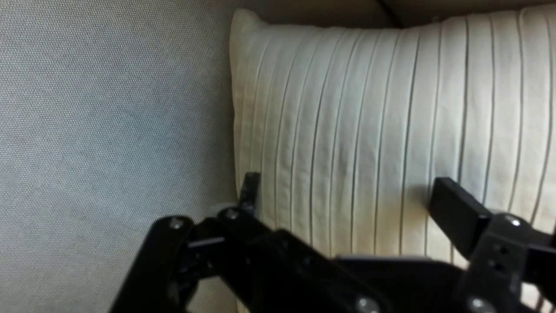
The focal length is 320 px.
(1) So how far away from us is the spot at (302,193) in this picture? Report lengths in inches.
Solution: 7.9 in
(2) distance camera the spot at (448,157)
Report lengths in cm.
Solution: 16.0 cm
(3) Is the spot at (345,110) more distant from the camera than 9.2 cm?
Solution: Yes
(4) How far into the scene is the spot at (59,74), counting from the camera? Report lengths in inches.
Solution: 8.9 in
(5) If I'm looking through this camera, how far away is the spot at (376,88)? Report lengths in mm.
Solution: 179 mm
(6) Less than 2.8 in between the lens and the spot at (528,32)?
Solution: No
